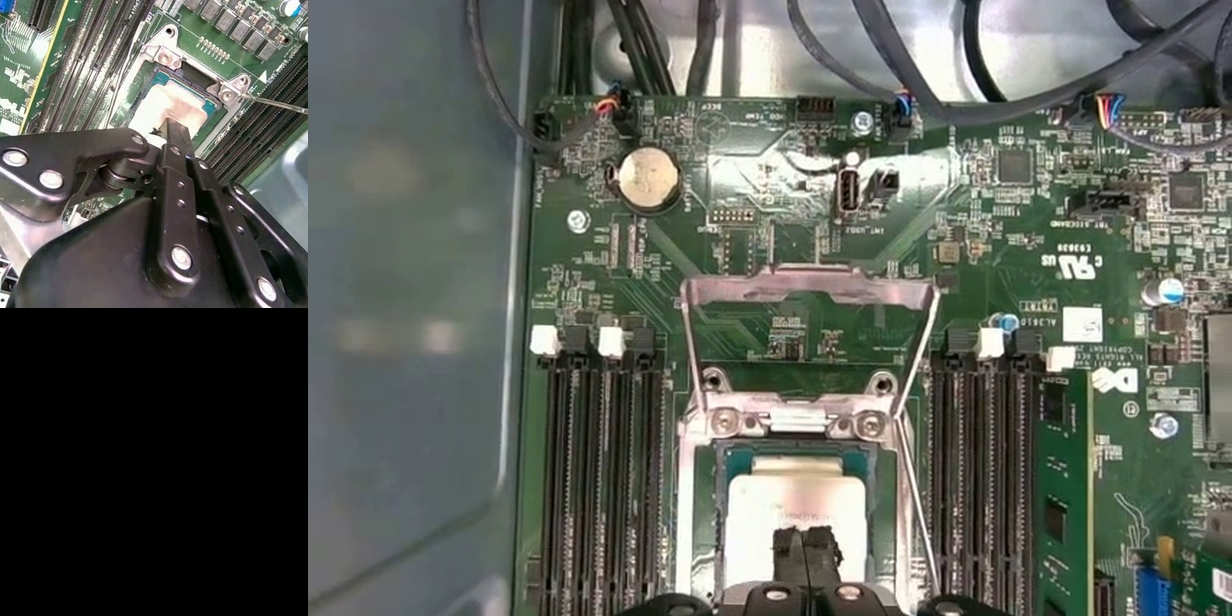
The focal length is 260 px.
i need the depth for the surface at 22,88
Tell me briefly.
About 16.9 cm.

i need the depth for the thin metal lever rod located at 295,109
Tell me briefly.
About 12.0 cm.

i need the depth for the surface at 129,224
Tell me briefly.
About 7.3 cm.

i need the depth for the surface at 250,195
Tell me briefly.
About 12.1 cm.

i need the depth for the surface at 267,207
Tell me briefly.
About 18.5 cm.

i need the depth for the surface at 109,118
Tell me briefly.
About 17.8 cm.

